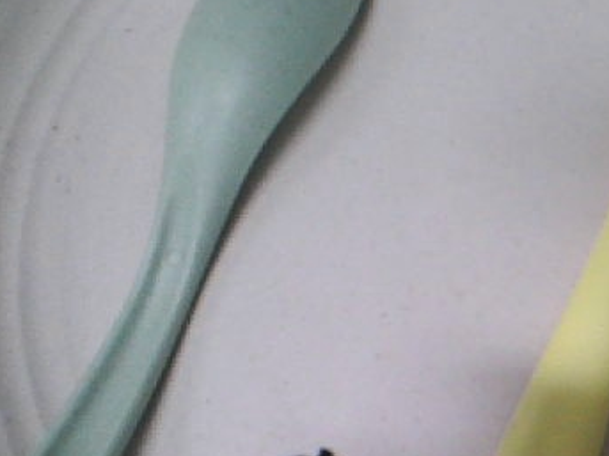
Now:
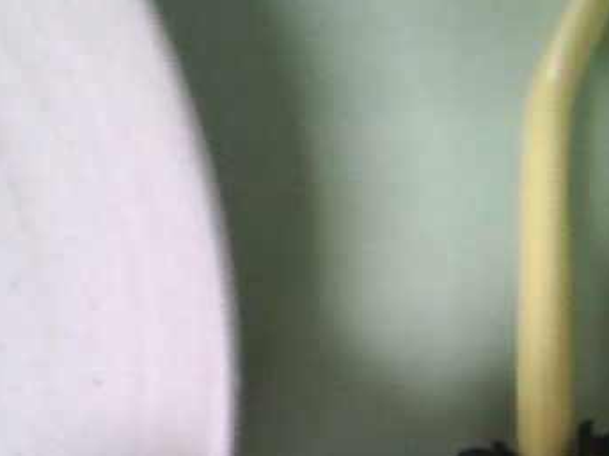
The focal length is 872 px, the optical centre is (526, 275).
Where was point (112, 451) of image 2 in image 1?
out of view
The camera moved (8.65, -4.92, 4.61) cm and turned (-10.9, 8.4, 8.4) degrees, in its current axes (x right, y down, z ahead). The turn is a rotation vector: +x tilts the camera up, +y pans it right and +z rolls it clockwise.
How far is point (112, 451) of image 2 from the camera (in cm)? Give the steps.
In image 1: out of view, so can't triangulate
Depth ≈ 13.2 cm
